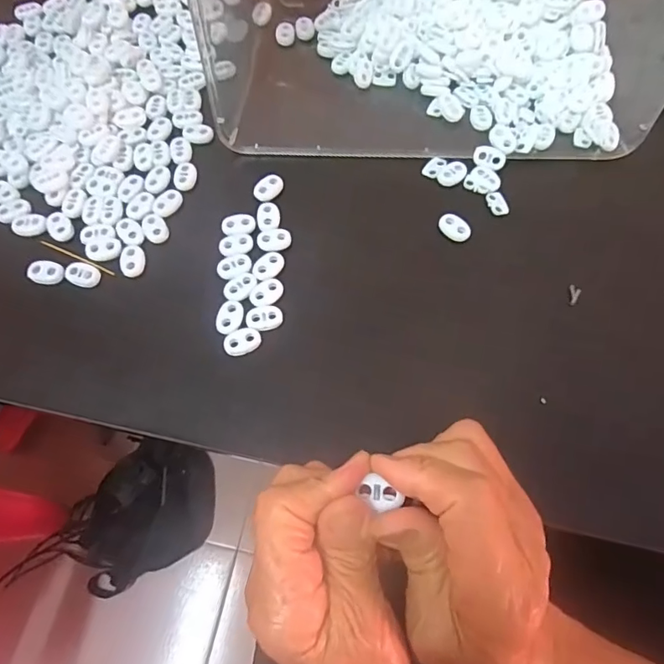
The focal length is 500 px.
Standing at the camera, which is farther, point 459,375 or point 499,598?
point 459,375

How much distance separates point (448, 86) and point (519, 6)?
78 mm

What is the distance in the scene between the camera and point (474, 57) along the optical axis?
0.375 metres

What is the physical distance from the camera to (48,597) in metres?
0.916

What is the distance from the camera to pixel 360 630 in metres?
0.182

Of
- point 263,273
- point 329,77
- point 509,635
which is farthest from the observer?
point 329,77

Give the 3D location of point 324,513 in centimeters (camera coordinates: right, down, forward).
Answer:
(-0.3, 7.1, 19.4)

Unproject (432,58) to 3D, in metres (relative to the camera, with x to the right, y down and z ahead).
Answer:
(0.076, -0.209, 0.378)

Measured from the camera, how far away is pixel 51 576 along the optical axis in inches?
36.35

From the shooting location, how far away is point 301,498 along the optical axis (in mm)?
193

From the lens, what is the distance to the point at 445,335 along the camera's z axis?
1.098 feet

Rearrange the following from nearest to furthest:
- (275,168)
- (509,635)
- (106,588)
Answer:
(509,635) → (275,168) → (106,588)

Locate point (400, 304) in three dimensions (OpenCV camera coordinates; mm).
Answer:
(46, -19, 337)

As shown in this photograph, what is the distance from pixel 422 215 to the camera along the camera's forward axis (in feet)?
1.126

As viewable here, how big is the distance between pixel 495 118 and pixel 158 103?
254 mm

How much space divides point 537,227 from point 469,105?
0.111m

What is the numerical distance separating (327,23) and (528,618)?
42.5cm

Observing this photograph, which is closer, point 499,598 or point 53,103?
point 499,598

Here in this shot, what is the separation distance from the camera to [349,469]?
0.665ft

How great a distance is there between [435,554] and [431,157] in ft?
0.898

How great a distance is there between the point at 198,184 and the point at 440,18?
222mm

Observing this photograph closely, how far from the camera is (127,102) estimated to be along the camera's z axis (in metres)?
0.370

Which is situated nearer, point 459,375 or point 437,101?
point 459,375
